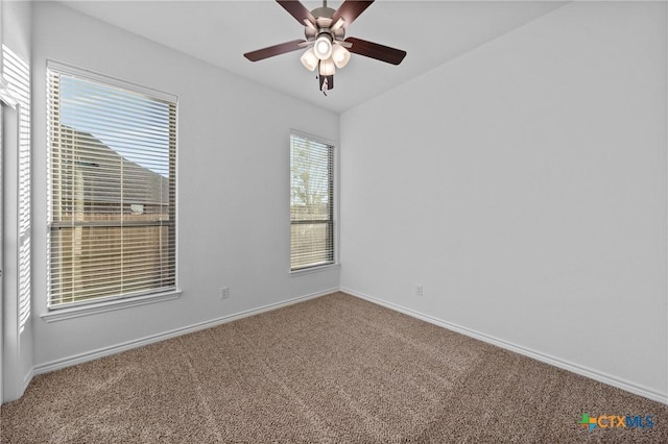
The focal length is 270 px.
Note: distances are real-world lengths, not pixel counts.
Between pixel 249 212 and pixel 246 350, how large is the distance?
1460 millimetres

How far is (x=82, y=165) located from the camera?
2.14 m

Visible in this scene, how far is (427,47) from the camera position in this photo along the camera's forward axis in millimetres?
2510

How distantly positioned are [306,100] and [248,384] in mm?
3262

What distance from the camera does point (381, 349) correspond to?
7.82ft

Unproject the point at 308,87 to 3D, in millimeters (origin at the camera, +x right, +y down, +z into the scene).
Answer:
(-308, -1628, 3240)

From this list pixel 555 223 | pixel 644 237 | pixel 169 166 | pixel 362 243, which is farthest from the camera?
pixel 362 243

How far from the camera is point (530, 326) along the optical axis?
2262mm

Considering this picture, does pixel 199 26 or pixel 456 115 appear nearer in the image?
pixel 199 26

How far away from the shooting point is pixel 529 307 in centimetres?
227

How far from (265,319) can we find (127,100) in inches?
97.5

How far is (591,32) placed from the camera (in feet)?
6.32

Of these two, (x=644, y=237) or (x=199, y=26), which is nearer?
(x=644, y=237)

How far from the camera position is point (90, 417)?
1583mm

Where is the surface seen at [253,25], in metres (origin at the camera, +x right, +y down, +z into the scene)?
(-0.67, -1.63, 2.23)

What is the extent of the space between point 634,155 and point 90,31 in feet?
13.4

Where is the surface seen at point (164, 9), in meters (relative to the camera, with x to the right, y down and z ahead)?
(-1.31, -1.65, 2.08)

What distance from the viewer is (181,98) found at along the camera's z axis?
2588 mm

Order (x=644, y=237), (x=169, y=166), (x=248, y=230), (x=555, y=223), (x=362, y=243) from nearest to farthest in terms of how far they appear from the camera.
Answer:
(x=644, y=237), (x=555, y=223), (x=169, y=166), (x=248, y=230), (x=362, y=243)

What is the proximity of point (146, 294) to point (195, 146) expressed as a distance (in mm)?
1469

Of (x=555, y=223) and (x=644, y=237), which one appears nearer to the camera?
(x=644, y=237)

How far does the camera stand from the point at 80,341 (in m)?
2.12

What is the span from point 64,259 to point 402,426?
2.68 meters
